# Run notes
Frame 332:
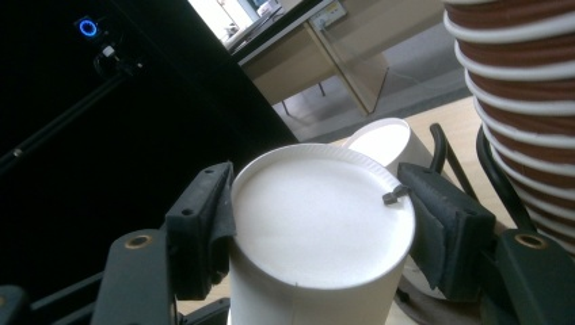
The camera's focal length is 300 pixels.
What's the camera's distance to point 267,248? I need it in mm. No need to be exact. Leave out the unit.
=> 78
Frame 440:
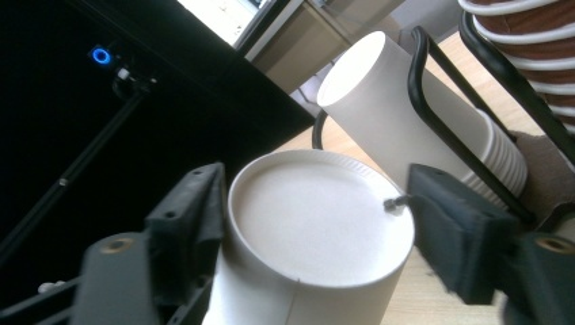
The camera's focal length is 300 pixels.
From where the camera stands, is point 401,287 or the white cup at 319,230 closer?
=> white cup at 319,230
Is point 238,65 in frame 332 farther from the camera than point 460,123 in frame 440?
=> Yes
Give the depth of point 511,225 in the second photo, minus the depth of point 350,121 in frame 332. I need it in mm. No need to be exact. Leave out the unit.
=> -1849
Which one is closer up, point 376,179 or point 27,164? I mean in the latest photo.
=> point 376,179
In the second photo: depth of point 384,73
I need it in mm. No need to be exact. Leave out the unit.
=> 151
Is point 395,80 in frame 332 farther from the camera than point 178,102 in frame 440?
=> Yes
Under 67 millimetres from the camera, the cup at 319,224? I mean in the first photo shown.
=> No
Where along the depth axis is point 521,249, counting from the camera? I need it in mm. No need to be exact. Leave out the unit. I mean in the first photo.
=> 60
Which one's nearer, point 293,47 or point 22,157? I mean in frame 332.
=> point 22,157
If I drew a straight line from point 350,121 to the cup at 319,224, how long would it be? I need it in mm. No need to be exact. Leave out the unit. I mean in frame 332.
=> 1894
